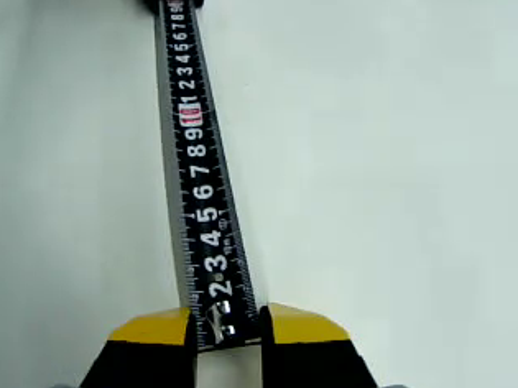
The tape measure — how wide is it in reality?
Around 2.7 cm across.

